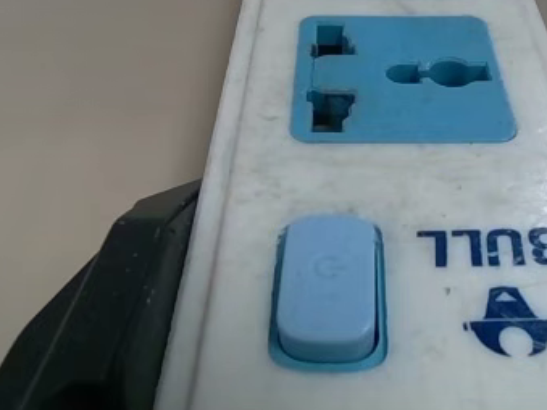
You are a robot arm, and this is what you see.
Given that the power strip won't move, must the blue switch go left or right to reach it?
Right

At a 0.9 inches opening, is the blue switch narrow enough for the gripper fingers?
Yes

